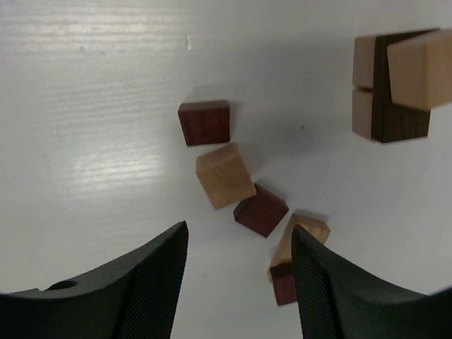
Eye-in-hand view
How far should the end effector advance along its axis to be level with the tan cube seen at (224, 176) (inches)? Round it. That'd be 2in.
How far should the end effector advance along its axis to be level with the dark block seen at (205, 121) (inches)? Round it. That'd be 3in.
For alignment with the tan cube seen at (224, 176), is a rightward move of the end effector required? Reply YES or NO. NO.
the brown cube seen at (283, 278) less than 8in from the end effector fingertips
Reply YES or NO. YES.
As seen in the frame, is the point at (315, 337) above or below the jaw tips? In the frame, the point at (315, 337) is below the jaw tips.
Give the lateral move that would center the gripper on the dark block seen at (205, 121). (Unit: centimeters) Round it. For the dark block seen at (205, 121): 2cm left.
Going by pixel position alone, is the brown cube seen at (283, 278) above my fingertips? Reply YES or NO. NO.
